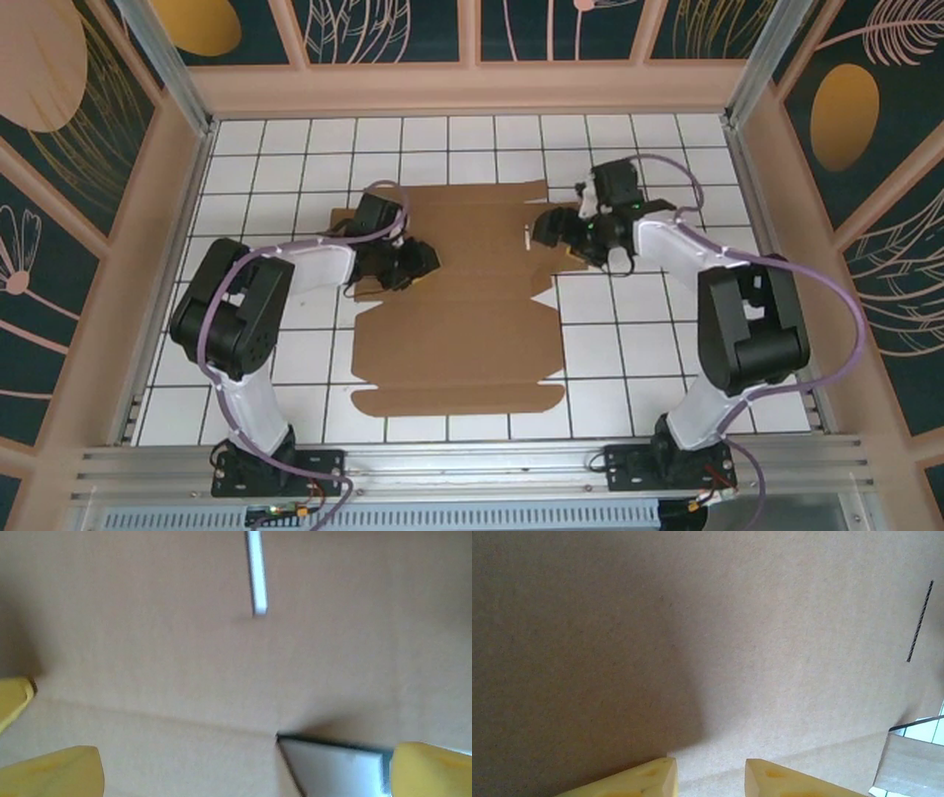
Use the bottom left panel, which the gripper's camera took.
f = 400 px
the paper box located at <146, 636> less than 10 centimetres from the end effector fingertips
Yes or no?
No.
